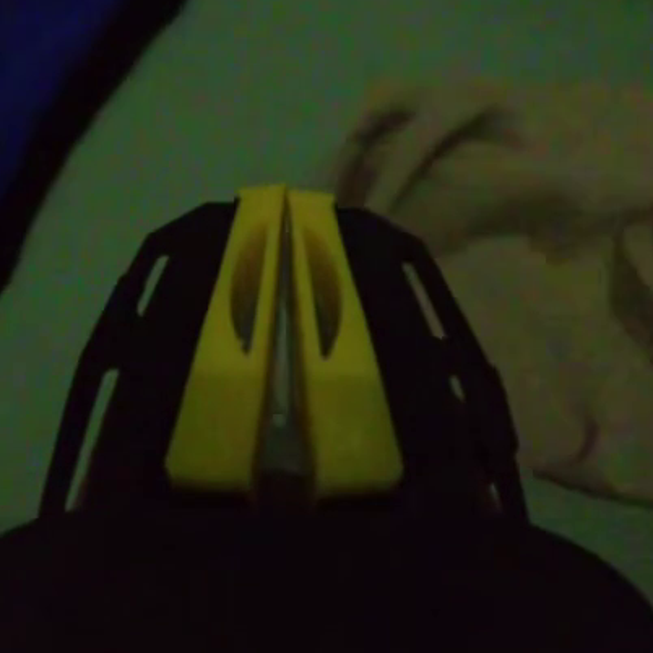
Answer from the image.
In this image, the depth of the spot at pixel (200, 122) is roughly 32.6 centimetres.
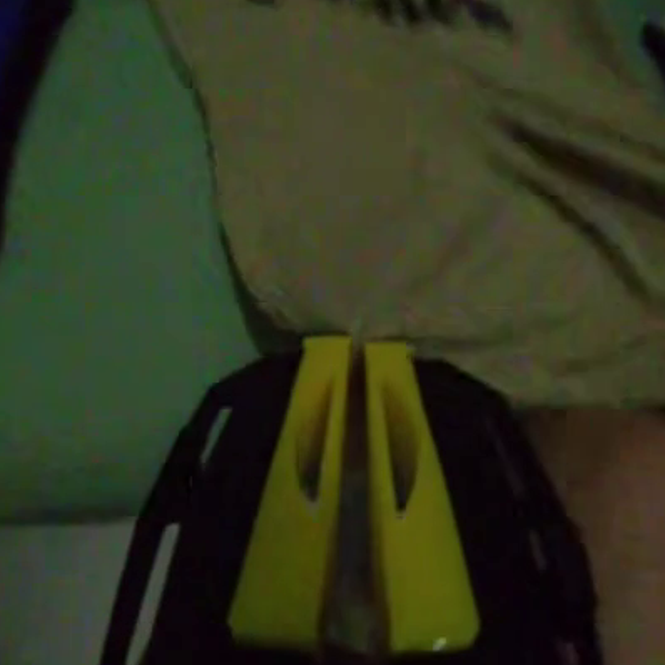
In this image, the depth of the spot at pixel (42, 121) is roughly 40.4 centimetres.
